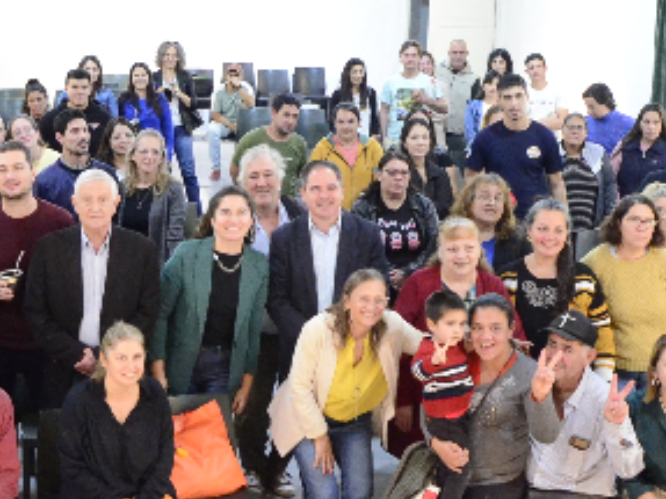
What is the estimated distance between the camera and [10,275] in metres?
5.42

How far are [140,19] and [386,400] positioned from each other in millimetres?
10866

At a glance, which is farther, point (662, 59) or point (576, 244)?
point (662, 59)

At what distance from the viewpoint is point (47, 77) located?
1551 cm

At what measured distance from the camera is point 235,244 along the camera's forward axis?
542 cm

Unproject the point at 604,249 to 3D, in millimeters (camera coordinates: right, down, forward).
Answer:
(1074, -1, 5635)

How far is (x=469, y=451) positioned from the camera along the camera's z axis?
16.3 feet

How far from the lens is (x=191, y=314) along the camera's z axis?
17.8 ft

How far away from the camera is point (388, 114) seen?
1182 centimetres

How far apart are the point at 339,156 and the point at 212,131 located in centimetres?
756

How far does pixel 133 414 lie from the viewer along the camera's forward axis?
4724 mm

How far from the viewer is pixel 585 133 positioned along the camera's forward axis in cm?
821

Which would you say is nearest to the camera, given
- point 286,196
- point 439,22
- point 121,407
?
point 121,407

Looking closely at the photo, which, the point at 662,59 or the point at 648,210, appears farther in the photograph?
the point at 662,59

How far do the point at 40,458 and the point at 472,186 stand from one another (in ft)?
7.34

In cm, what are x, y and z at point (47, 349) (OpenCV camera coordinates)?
(-110, 39, 528)

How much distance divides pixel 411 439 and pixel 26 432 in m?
1.53

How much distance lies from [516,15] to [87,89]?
8.18 meters

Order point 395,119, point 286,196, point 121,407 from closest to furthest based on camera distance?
point 121,407, point 286,196, point 395,119

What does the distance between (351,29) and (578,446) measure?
11.6 m

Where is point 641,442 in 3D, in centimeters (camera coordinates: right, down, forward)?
(109, 69, 507)

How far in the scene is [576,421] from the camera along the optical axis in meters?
4.98

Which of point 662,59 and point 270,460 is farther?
point 662,59
